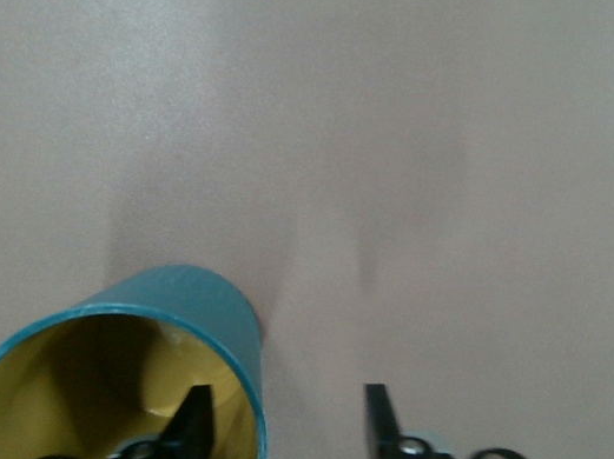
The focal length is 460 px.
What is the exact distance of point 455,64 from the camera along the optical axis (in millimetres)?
215

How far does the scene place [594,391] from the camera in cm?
23.2

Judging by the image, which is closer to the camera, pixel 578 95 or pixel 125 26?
pixel 125 26

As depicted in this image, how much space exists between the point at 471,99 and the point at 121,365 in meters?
0.20

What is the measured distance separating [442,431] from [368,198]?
12.4cm

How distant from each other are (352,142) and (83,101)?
0.396 feet

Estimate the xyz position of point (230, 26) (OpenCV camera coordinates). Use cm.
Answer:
(-3.4, -9.1, 20.5)

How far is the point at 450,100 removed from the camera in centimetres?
21.6

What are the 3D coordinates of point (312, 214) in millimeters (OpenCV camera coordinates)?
(3, -7, 214)

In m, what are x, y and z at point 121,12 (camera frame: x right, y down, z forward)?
(-0.080, -0.094, 0.201)

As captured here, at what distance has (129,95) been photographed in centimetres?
20.3

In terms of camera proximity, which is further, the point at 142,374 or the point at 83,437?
the point at 142,374

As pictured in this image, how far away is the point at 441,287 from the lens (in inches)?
8.72

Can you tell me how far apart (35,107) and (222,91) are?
80mm

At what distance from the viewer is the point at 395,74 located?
0.21 meters

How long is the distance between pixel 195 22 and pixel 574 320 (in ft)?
0.77

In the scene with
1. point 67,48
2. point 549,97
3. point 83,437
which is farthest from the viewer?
point 549,97

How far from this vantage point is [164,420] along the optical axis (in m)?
0.20

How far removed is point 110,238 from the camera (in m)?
0.21

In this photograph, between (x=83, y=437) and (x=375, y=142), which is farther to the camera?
(x=375, y=142)

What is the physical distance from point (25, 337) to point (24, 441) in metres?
0.05

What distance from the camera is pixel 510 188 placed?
221 mm

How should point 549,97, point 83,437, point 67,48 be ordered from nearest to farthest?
1. point 83,437
2. point 67,48
3. point 549,97
